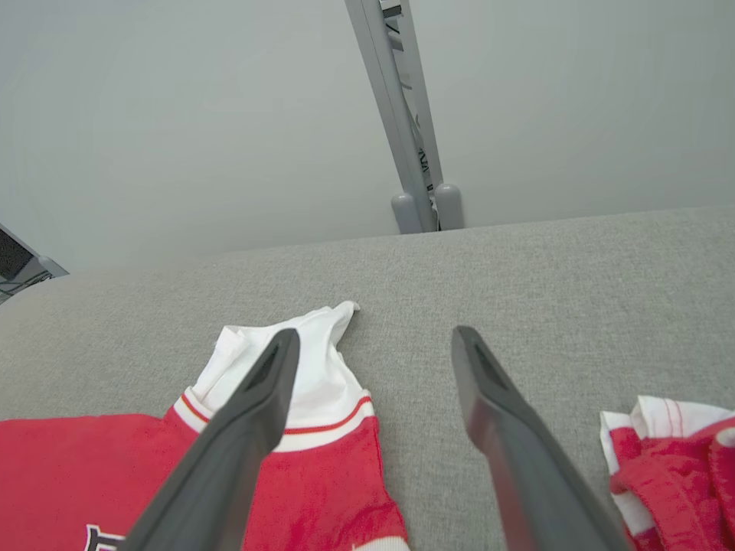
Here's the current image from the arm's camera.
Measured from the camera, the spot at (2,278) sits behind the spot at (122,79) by 75.9 cm.
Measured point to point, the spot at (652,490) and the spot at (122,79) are 71.5 cm apart.
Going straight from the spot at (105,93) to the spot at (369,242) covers 50.4 cm.
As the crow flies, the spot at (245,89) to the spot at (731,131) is 62.1 cm.
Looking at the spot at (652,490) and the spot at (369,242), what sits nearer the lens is the spot at (652,490).
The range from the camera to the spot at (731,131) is 43.2 cm.
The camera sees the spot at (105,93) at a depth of 55.9 cm.
